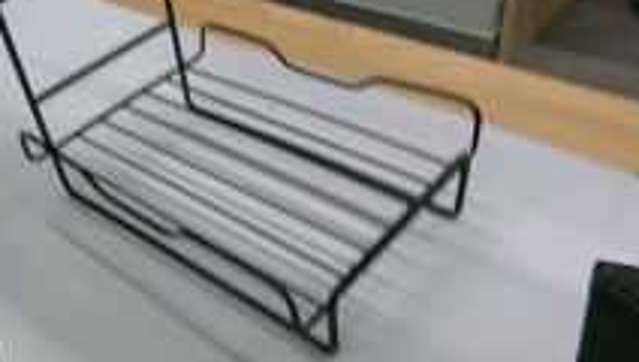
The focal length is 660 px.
Estimate how far from the lens the spot at 628,206 is. A rough figure will do. Write numbers in words. Answer: thirty-five centimetres
The spot at 616,131 further away than the spot at 67,351? Answer: yep
Depth of the spot at 46,176 from the viewer? A rough figure will do. Write numbers in words. Answer: thirty-nine centimetres
From the camera, how far is the spot at 577,122? A rough figure will do. Write numbers in words. Answer: forty-four centimetres
Depth-wise, the spot at 613,318 or the spot at 339,67: which comes first? Answer: the spot at 613,318
